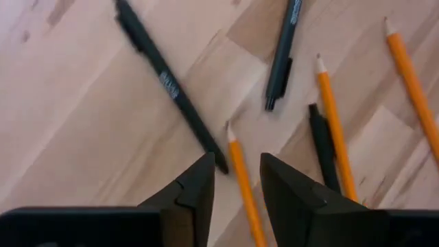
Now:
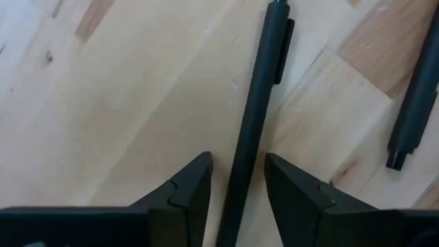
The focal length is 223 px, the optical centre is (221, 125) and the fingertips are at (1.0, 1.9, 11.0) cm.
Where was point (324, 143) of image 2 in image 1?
[223, 95]
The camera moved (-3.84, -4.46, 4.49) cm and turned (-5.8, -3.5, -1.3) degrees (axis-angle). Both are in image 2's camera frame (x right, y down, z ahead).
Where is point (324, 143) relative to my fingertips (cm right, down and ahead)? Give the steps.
Match in image 1: (223, 95)
Lens distortion: small
Corrected for the turn = (223, 95) rotated by (5.8, 3.5, 1.3) degrees = (238, 72)
Parallax in x = 238 - 324 = -86 px
Pixels from centre = 238 - 221 = 17 px
Depth = (focal length · move right - pixels from centre · move ahead) / parallax = (223 · (-3.84) - 17 · 4.49) / (-86) = (-856.32 - 76.33) / (-86) = -932.65 / (-86) = 10.8 cm
Right of the camera = (x - centre x) · depth / focal length = (324 - 221) · 10.8 / 223 = 5.0 cm
Down from the camera = (y - centre y) · depth / focal length = (143 - 125) · 10.8 / 223 = 0.9 cm
Offset = (right, down, depth) - fingertips = (5.0, 0.9, 10.8) - (1.0, 1.9, 11.0) = (4.0, -1.0, -0.2) cm
Would closing now pinch that exact spot? maybe
